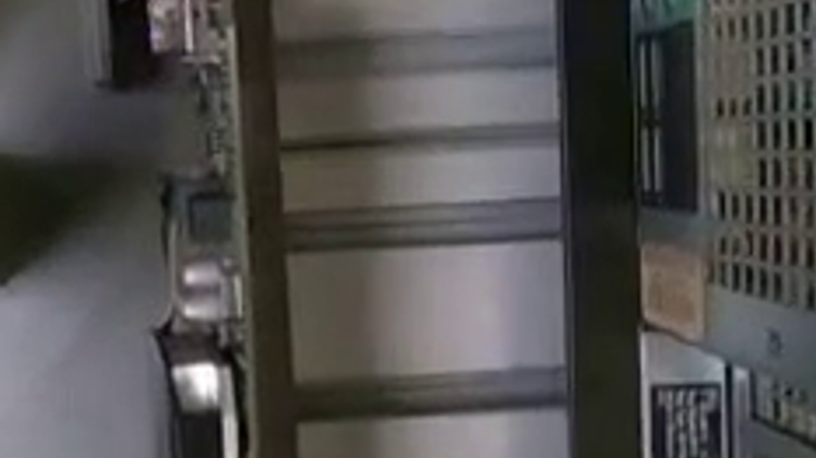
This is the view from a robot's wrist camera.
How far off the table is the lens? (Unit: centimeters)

32

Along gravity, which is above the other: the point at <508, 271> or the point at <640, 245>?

point at <640, 245>

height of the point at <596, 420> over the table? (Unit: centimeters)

2

